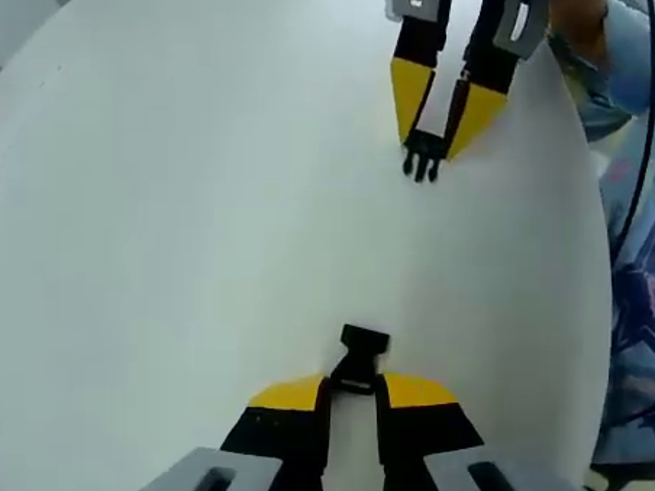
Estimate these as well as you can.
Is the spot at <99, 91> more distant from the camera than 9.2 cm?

Yes

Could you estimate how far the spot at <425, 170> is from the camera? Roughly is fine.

16 cm

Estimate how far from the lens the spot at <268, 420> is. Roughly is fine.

8 cm

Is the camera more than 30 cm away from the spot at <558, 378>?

No

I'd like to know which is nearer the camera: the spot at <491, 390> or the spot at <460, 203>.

The spot at <491, 390>

